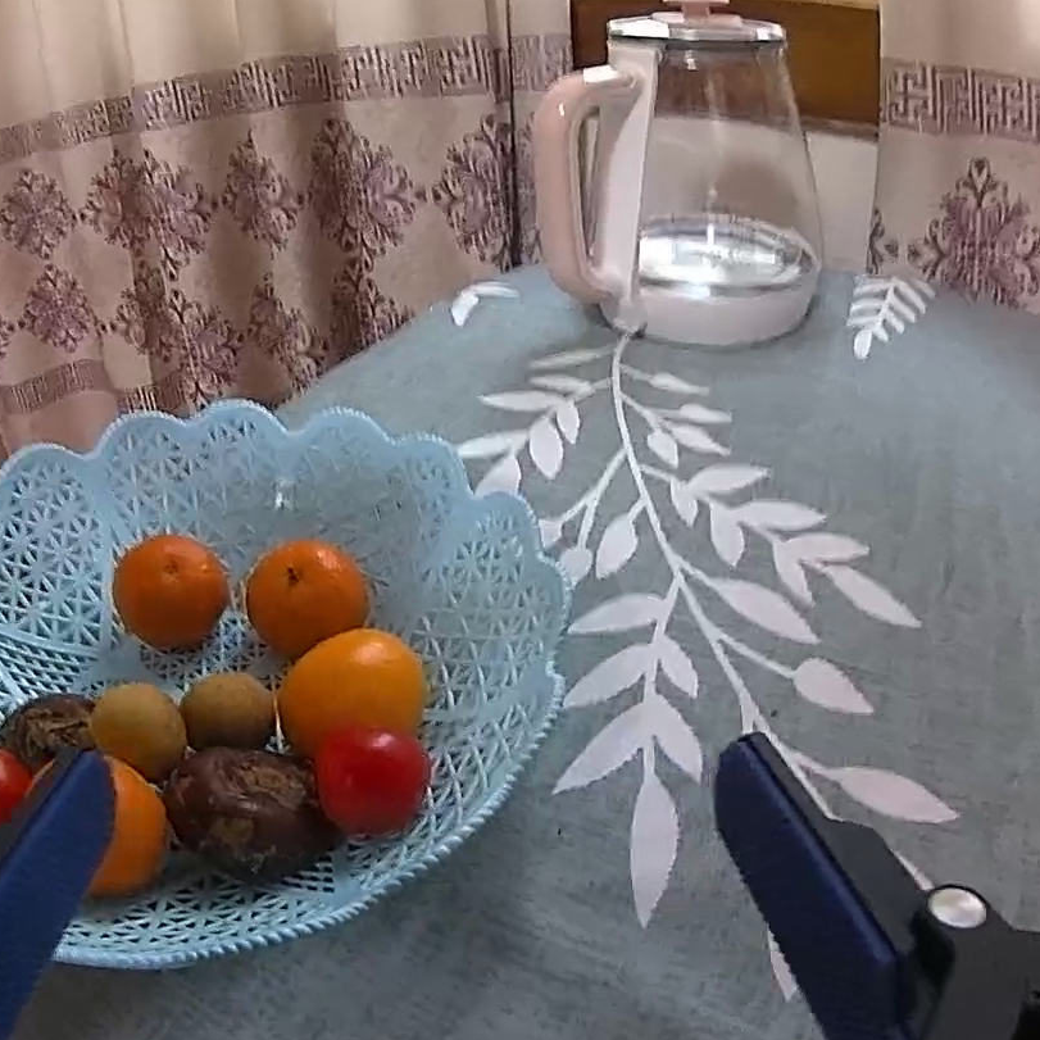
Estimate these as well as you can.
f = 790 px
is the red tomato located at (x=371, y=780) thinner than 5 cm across Yes
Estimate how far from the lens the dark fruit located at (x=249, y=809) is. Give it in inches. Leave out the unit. 7.1
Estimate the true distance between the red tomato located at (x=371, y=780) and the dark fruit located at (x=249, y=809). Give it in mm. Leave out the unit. 31
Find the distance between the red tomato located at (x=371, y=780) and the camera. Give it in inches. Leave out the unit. 7.2
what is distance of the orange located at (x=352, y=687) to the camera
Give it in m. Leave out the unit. 0.207
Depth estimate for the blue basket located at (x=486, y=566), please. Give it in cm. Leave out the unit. 24.8
